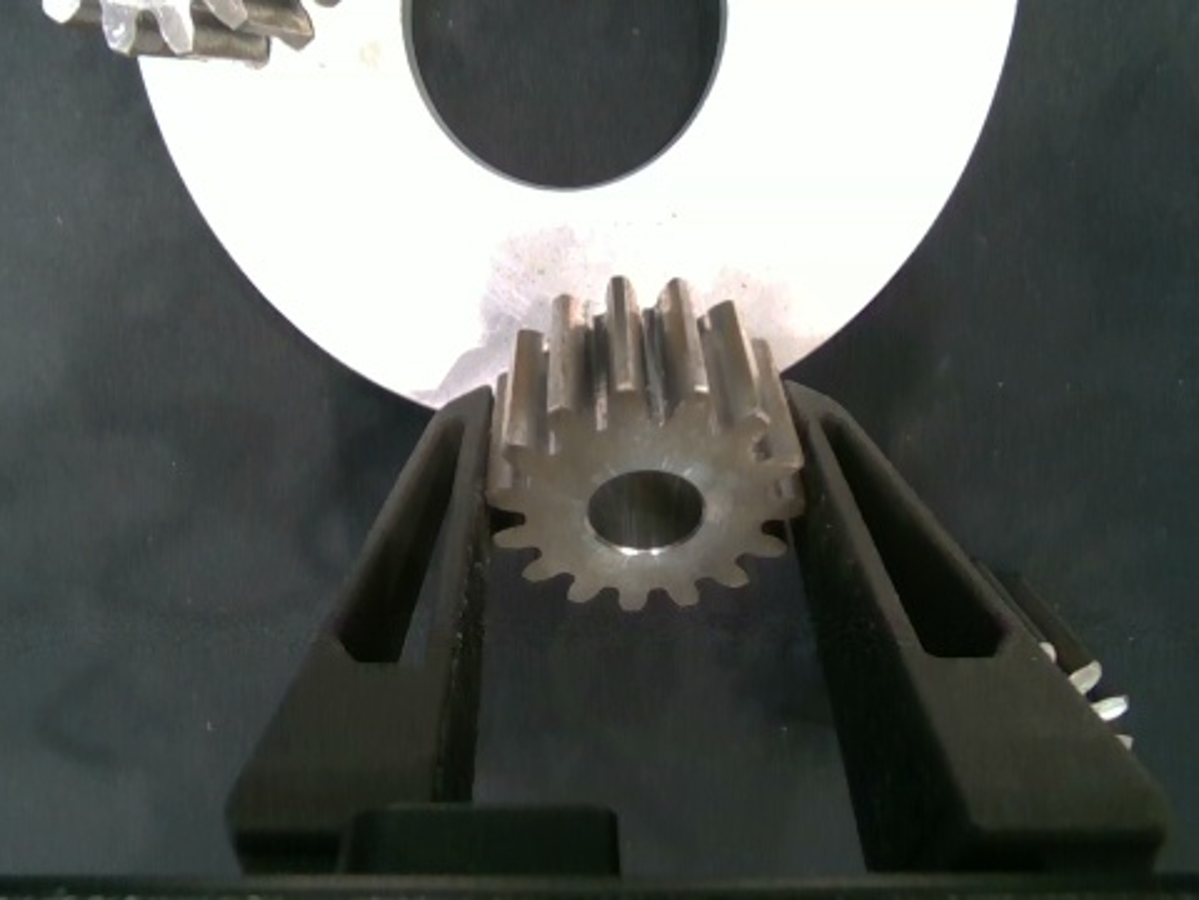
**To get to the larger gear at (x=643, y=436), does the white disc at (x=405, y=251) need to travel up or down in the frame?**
down

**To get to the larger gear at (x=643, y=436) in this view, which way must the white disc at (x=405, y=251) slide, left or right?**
right

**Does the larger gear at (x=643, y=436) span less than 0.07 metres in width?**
Yes

